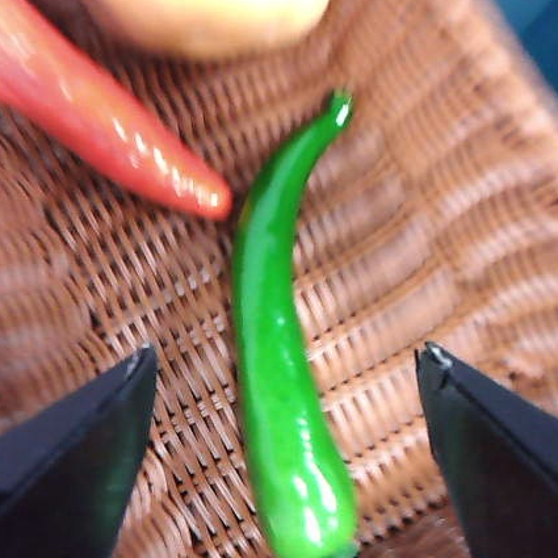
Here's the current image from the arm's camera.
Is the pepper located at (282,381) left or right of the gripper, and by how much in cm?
That's 0.2 centimeters to the left.
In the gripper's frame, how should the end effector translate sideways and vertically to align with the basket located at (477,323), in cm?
The alignment correction needed for the basket located at (477,323) in the gripper's frame is 7.2 centimeters to the right and 3.8 centimeters down.
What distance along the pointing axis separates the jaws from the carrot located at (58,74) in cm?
9.4 centimeters from the fingertips.
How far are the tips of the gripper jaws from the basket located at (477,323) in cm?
About 12.2 centimeters.
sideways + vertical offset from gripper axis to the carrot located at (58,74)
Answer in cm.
Move 7.8 centimeters to the left and 5.5 centimeters up.
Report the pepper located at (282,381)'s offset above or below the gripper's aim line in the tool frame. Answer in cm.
The gripper's vertical error to the pepper located at (282,381), expressed in its own frame, is 4.1 centimeters down.
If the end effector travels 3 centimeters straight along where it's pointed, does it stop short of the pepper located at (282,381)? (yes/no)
Yes
